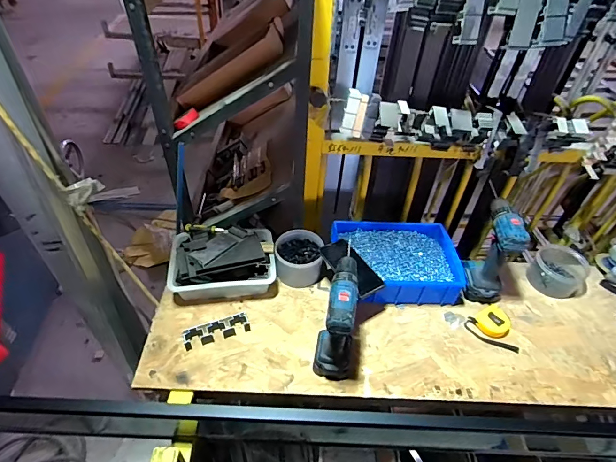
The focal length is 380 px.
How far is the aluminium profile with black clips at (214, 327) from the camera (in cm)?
80.1
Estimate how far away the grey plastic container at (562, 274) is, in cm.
93.8
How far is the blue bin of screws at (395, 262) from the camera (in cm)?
93.1
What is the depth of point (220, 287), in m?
0.845
